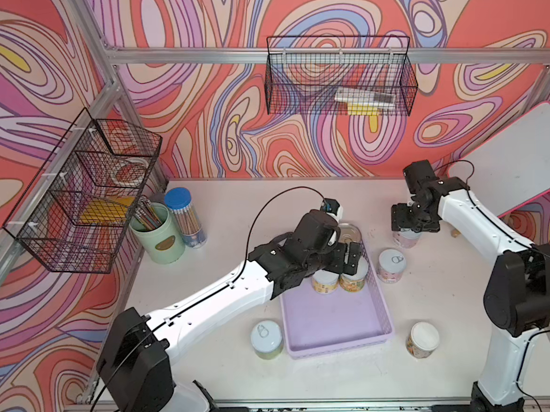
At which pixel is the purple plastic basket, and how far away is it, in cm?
(315, 323), 90.3 cm
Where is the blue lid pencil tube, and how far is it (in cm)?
(178, 200), 90.7 cm
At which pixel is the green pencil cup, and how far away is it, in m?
(155, 229), 0.915 m
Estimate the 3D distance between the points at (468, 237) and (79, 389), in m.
0.949
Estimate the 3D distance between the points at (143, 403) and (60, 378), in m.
0.524
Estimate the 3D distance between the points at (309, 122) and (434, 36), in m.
0.419
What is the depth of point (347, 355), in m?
0.849
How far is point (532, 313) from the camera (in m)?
0.528
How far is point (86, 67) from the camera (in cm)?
85.6
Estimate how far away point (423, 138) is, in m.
1.146
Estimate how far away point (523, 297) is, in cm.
51.8
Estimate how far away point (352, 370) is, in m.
0.831
